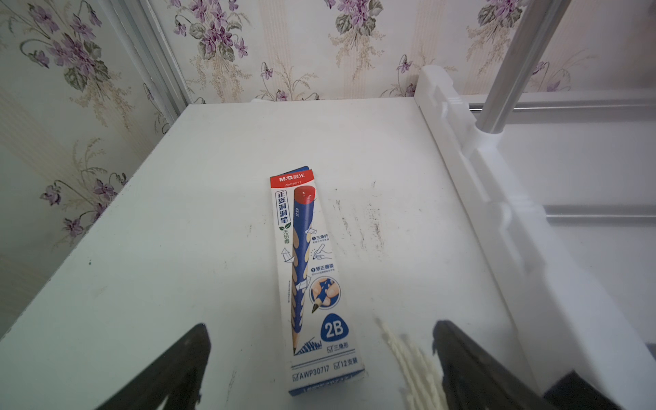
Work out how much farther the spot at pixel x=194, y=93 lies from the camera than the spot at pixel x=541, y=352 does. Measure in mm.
280 mm
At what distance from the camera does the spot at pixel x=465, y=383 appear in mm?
78 mm
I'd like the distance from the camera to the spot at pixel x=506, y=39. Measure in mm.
353 mm
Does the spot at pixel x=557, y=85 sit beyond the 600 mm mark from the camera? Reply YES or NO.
NO
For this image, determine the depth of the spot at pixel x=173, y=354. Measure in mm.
75 mm
